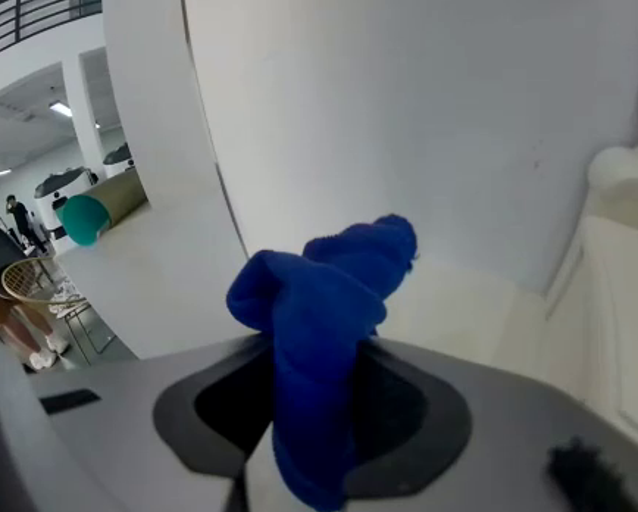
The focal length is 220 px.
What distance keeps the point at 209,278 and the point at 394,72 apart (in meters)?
0.872

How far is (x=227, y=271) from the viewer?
2.840ft

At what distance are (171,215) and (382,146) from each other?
0.702 m

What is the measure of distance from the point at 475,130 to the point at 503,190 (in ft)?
0.174

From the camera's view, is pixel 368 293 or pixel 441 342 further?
pixel 441 342

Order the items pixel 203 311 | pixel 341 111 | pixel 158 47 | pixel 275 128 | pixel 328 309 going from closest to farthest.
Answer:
1. pixel 328 309
2. pixel 341 111
3. pixel 275 128
4. pixel 158 47
5. pixel 203 311

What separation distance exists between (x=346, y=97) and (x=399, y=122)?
0.073 metres

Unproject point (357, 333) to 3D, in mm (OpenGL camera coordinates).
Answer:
(16, -33, -93)

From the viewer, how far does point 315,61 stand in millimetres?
207

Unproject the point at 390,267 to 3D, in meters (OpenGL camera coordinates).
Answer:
(0.033, -0.006, -0.101)

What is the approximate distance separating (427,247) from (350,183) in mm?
123

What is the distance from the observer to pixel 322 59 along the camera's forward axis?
0.653ft

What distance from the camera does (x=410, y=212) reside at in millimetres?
223

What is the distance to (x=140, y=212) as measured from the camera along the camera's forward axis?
0.584m

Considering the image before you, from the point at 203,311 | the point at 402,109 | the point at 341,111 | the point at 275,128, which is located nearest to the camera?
the point at 402,109

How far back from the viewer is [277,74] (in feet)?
0.873

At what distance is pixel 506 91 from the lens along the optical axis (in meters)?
0.102

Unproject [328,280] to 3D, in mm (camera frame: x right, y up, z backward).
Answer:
(4, -10, -94)

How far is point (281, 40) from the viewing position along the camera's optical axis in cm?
22.3

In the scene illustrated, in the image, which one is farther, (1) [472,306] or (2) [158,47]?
(2) [158,47]

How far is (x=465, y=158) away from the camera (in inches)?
6.02

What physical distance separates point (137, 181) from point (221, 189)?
0.970 feet

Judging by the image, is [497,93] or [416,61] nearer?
[497,93]
